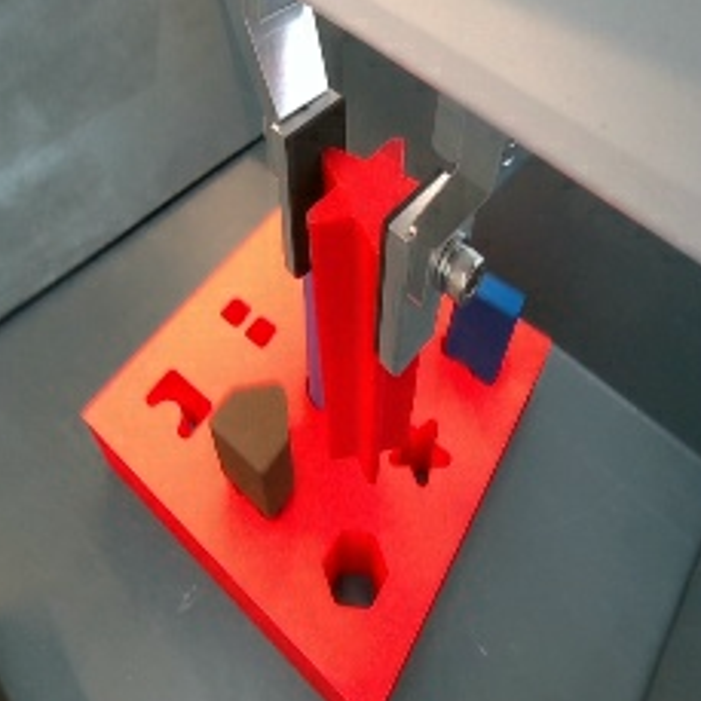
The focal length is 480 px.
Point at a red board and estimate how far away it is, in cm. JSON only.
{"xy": [246, 326], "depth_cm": 34.3}
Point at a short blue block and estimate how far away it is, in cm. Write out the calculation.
Pixel: (479, 332)
Endpoints: (455, 316), (510, 336)
Size in pixels = √((510 - 455)² + (336 - 316)²) = 59 px
Real size ≈ 3.5 cm
Depth = focal length × real size / size in pixels = 480 × 3.5 / 59 = 28.5 cm
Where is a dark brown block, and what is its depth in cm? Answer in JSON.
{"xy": [249, 430], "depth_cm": 24.4}
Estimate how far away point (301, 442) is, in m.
0.300
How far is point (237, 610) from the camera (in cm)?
30.2
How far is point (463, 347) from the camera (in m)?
0.318
